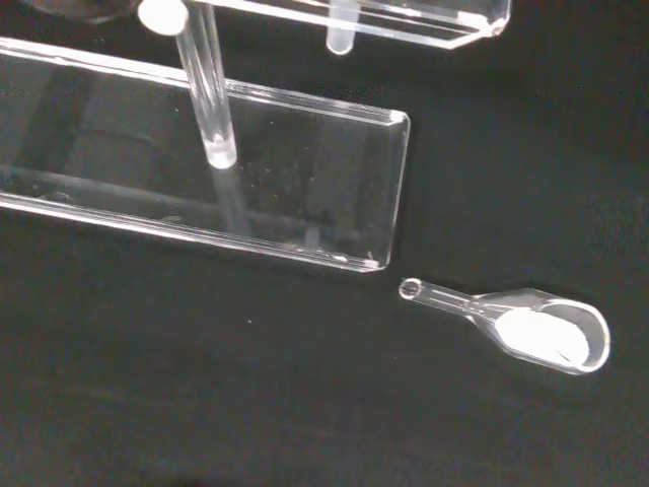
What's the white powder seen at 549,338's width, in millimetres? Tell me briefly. Probably around 23 millimeters.
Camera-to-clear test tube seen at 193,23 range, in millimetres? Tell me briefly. It's roughly 223 millimeters from the lens.
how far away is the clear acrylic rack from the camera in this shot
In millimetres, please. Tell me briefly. About 341 millimeters from the camera.
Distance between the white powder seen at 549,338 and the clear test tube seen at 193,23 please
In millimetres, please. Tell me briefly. Just about 226 millimeters.
